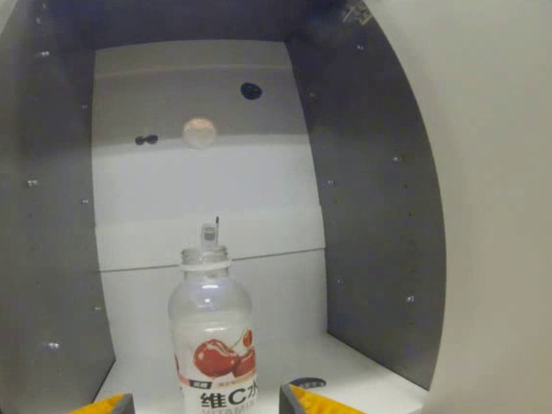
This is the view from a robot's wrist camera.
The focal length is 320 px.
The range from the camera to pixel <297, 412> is 105 mm.
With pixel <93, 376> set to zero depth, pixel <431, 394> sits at -41 mm.
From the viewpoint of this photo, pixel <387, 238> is 351 mm away.
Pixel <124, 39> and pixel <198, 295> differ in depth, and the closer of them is pixel <198, 295>.
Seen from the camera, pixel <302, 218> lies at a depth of 511 mm.
